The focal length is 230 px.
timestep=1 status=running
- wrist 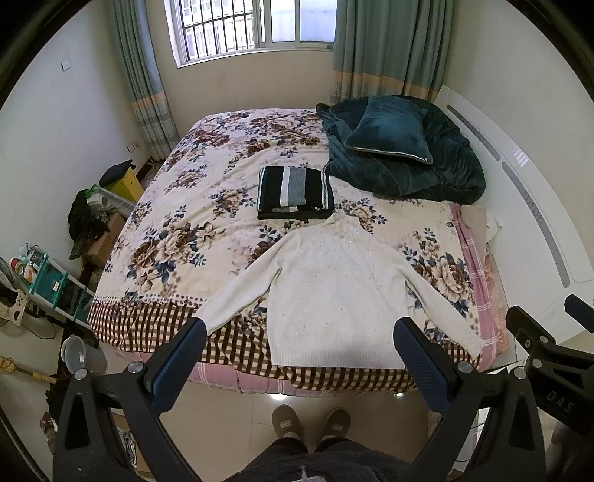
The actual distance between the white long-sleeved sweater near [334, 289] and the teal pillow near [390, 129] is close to 74 centimeters.
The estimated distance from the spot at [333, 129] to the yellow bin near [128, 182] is 159 centimeters.
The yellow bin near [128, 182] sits 139 centimeters from the camera.
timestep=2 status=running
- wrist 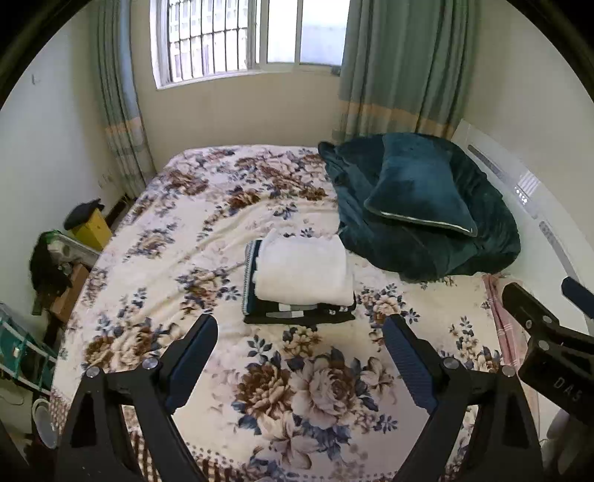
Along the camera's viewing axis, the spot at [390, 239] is 70 centimeters out.
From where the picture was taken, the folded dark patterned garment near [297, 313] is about 56 centimeters away.
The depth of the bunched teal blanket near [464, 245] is 64 centimeters.
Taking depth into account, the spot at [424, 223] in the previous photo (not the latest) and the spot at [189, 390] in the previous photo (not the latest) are 139 centimeters apart.
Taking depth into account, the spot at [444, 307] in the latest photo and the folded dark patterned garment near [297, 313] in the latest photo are 49 centimeters apart.
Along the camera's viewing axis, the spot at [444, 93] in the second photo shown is 107 centimeters out.
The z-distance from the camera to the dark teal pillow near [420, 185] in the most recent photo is 67 centimeters.
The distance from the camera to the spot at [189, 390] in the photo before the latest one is 91 centimeters.
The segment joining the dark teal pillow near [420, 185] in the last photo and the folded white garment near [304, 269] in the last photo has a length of 48 centimeters.
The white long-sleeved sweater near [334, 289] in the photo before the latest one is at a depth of 71 centimeters.
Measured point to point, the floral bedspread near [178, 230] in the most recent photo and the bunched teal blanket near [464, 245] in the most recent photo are 105 centimeters apart.
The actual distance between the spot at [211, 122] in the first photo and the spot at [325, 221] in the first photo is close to 127 centimeters.
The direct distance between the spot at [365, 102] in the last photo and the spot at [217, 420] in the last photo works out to 168 centimeters.
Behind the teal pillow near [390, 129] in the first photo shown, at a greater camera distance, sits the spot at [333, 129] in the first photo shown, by 29 centimeters.
